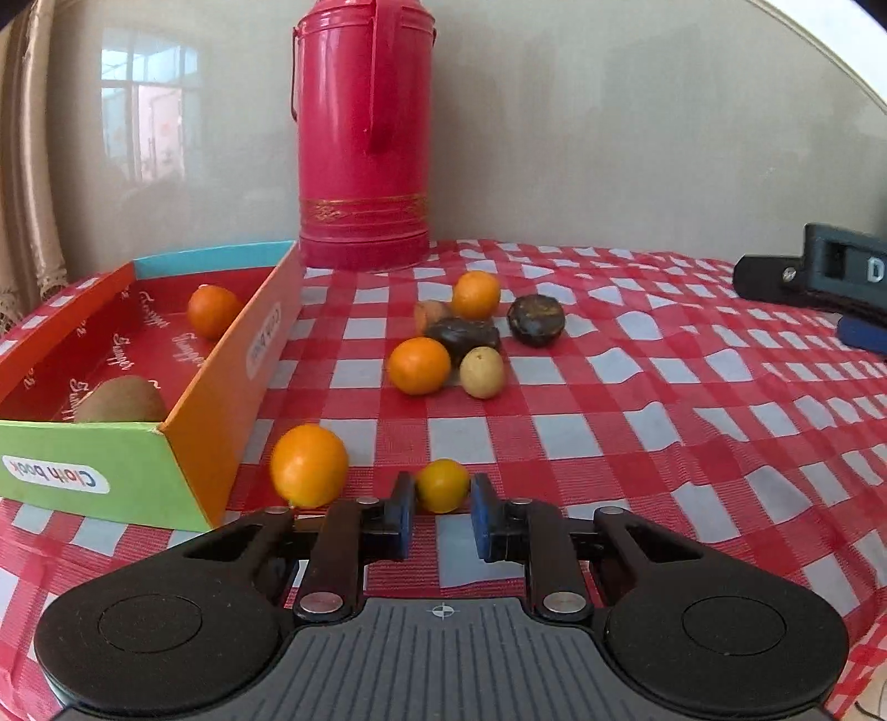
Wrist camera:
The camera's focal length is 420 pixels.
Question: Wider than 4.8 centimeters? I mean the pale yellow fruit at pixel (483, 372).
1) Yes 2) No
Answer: 2

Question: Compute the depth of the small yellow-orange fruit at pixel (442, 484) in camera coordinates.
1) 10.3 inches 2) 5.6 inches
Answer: 2

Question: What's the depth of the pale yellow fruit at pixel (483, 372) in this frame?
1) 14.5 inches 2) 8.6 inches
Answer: 2

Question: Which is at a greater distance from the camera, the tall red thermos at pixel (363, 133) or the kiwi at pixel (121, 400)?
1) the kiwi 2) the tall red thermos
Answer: 2

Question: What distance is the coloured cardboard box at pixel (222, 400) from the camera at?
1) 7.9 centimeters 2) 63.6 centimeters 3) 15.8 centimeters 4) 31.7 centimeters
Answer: 3

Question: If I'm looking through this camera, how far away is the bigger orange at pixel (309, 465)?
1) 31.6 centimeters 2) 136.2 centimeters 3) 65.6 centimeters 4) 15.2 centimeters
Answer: 4

